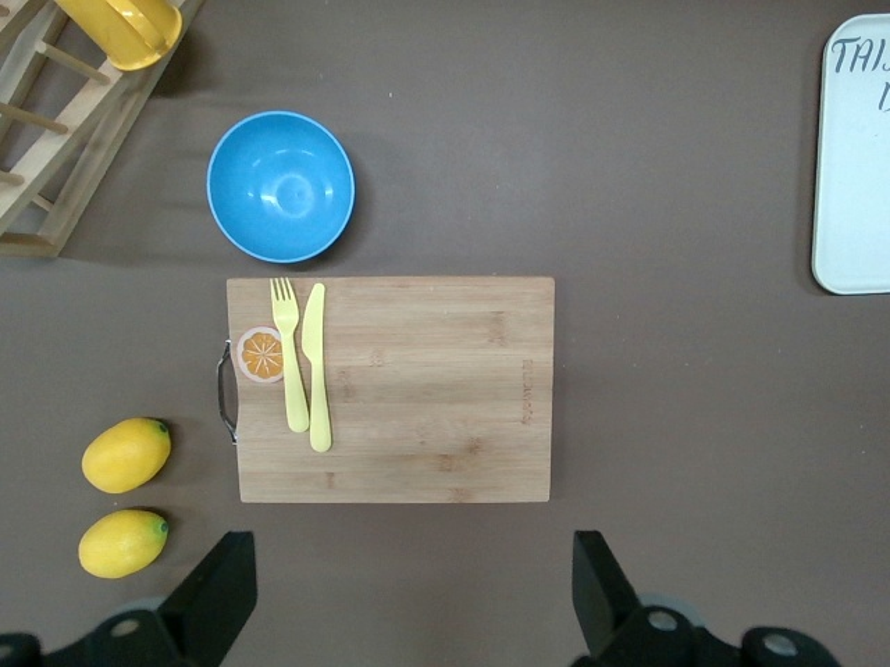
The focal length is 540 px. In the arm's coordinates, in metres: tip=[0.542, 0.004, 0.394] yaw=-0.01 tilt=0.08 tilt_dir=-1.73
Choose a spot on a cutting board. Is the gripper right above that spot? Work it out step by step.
Cutting board: pixel (440, 361)
Going straight down, the gripper lands at: (444, 336)
Error right in the image ≈ -0.005 m
Error up in the image ≈ -0.027 m
Image right, in the arm's axes = (cos(yaw), sin(yaw)) = (cos(-0.01), sin(-0.01)) = (1.000, -0.010)
Image up, in the arm's axes = (-sin(yaw), cos(yaw)) = (0.010, 1.000)
Move = error right × image right + error up × image up = -0.005 × (1.000, -0.010) + (-0.027) × (0.010, 1.000) = (-0.005, -0.027) m
New position = tip + move = (0.542, 0.004) + (-0.005, -0.027) = (0.537, -0.023) m
Length of the move = √((-0.005)² + (-0.027)²) = 0.027 m
Lined up (within 0.02 m)? 0.027 ≥ 0.02, so no
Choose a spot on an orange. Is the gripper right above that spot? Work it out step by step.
Orange: pixel (260, 361)
Going straight down, the gripper lands at: (444, 336)
Error right in the image ≈ -0.187 m
Error up in the image ≈ -0.023 m
Image right, in the arm's axes = (cos(yaw), sin(yaw)) = (cos(-0.01), sin(-0.01)) = (1.000, -0.010)
Image up, in the arm's axes = (-sin(yaw), cos(yaw)) = (0.010, 1.000)
Move = error right × image right + error up × image up = -0.187 × (1.000, -0.010) + (-0.023) × (0.010, 1.000) = (-0.187, -0.021) m
New position = tip + move = (0.542, 0.004) + (-0.187, -0.021) = (0.355, -0.017) m
Length of the move = √((-0.187)² + (-0.021)²) = 0.188 m
Lined up (within 0.02 m)? 0.188 ≥ 0.02, so no
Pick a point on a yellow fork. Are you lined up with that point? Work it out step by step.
Yellow fork: pixel (285, 311)
Going straight down, the gripper lands at: (444, 336)
Error right in the image ≈ -0.158 m
Error up in the image ≈ 0.028 m
Image right, in the arm's axes = (cos(yaw), sin(yaw)) = (cos(-0.01), sin(-0.01)) = (1.000, -0.010)
Image up, in the arm's axes = (-sin(yaw), cos(yaw)) = (0.010, 1.000)
Move = error right × image right + error up × image up = -0.158 × (1.000, -0.010) + 0.028 × (0.010, 1.000) = (-0.158, 0.030) m
New position = tip + move = (0.542, 0.004) + (-0.158, 0.030) = (0.384, 0.034) m
Length of the move = √((-0.158)² + 0.030²) = 0.161 m
Lined up (within 0.02 m)? 0.161 ≥ 0.02, so no
